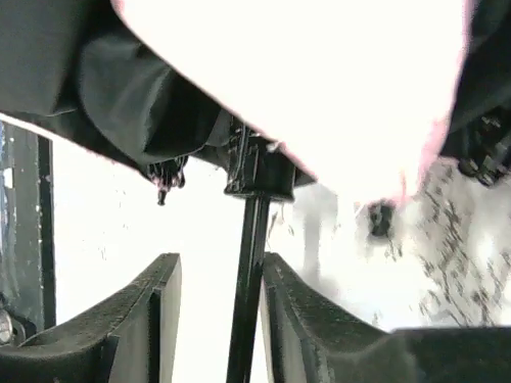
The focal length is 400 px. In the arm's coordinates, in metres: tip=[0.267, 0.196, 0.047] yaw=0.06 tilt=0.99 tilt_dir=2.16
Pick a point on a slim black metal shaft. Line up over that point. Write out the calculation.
Slim black metal shaft: pixel (248, 269)
Spot straight below the gripper: (273, 248)
Offset right in the image: about 0.021 m, after correcting for the viewing angle (in raw pixels, the point is left of the landing spot)
Offset up in the image: about 0.002 m
Image right, in the arm's axes = (cos(yaw), sin(yaw)) = (cos(0.06), sin(0.06)) = (0.998, 0.060)
Image up, in the arm's axes = (-sin(yaw), cos(yaw)) = (-0.060, 0.998)
Move = offset right * image right + offset up * image up = 0.021 * (0.998, 0.060) + 0.002 * (-0.060, 0.998) = (0.021, 0.003) m
Goal = tip + move = (0.267, 0.196) + (0.021, 0.003) = (0.288, 0.199) m
Length of the move = sqrt(0.021^2 + 0.003^2) = 0.021 m
Lined up already (within 0.02 m)? 0.021 >= 0.02, so no
